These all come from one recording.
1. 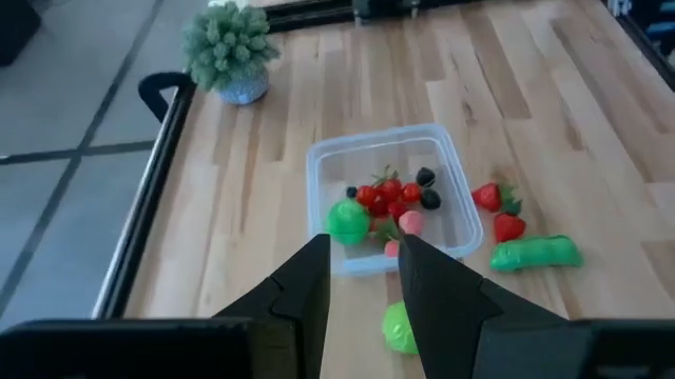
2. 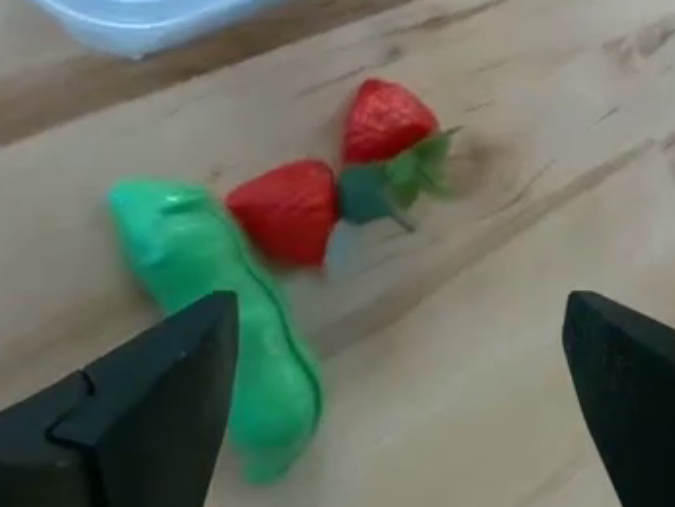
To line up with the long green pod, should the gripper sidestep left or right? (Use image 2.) left
